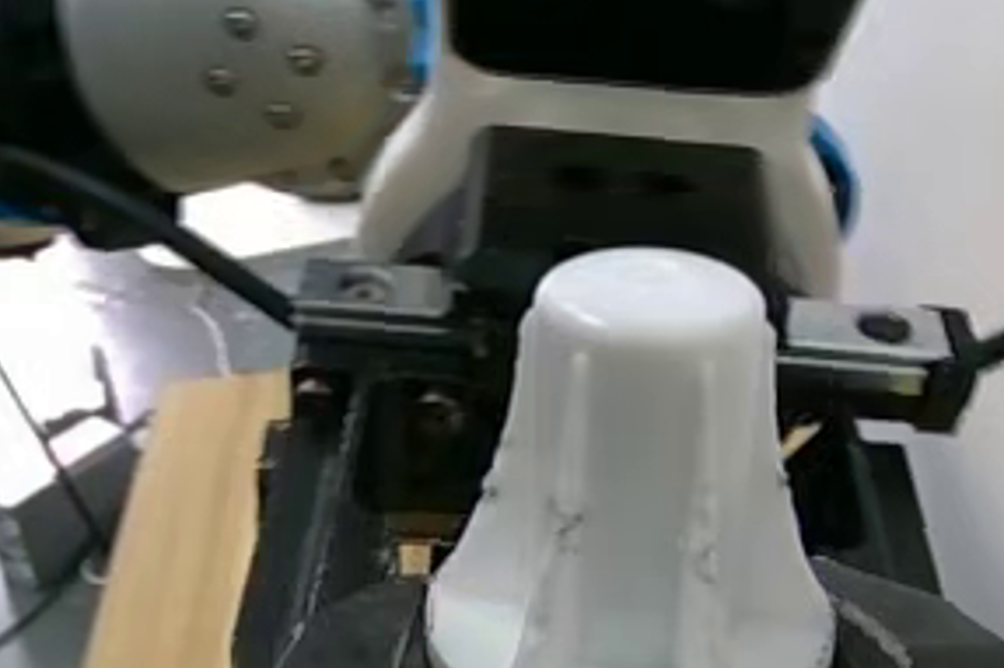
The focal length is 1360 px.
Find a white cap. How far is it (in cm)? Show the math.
Location: (624, 610)
Opposite edges: (432, 606), (827, 606)
Span in the image = 827 - 432 = 395 px
Real span ~ 2.5 cm
Distance = focal length * real span / span in the image = 1360 * 2.5 / 395 = 8.6 cm
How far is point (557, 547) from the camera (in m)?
0.081
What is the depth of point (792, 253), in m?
0.158
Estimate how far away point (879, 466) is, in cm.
14.8
